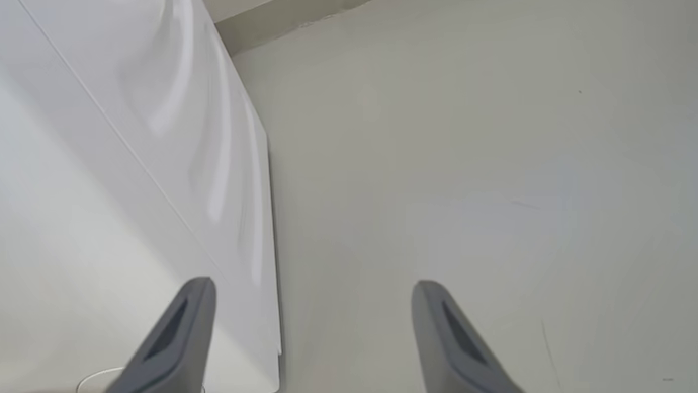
Prompt: I need to know if the spot at column 70, row 248 is closer than 150mm to the camera. True or false?
Response: false

Prompt: What's the depth to the spot at column 530, row 123 in millimeters? Leave out the unit.
Response: 515

Prompt: how much farther is the spot at column 21, row 357 compared to the spot at column 0, row 288
Use millimeters. Leave out the unit.
Response: 50

